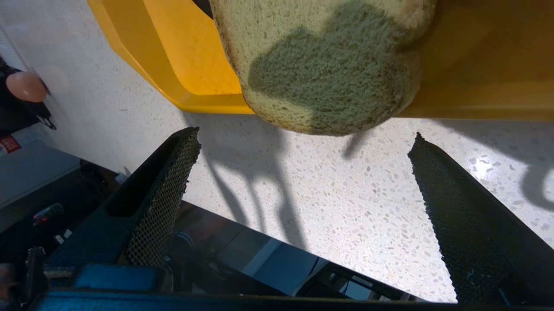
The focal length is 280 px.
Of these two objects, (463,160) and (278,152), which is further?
(278,152)

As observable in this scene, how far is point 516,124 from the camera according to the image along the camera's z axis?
0.403 feet

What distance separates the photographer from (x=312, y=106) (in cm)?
12.8

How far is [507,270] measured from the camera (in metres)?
0.067

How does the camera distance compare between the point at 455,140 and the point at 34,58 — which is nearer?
the point at 455,140

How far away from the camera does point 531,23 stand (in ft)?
0.337

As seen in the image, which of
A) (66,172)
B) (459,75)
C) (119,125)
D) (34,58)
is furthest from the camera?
(66,172)

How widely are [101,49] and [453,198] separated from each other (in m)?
0.369

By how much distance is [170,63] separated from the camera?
0.249m

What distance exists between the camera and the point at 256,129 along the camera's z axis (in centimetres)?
23.0

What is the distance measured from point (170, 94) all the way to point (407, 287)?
25.9 cm

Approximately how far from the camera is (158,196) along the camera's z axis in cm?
8.4

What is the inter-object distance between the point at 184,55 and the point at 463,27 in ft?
0.645

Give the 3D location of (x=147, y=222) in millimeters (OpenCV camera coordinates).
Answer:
(-36, 18, 77)

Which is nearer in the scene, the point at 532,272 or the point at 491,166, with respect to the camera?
the point at 532,272

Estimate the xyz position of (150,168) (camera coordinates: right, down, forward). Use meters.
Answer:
(-0.042, 0.004, 0.093)

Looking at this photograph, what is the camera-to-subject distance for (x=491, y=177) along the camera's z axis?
0.459ft

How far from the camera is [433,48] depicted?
125 mm

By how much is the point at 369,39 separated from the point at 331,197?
5.42 inches

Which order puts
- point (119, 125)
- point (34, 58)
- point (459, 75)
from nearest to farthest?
point (459, 75) → point (119, 125) → point (34, 58)

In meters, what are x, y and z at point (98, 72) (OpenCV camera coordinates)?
(-0.226, -0.107, 0.352)

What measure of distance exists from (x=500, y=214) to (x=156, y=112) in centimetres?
31.9

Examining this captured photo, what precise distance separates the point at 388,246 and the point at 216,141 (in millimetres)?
177
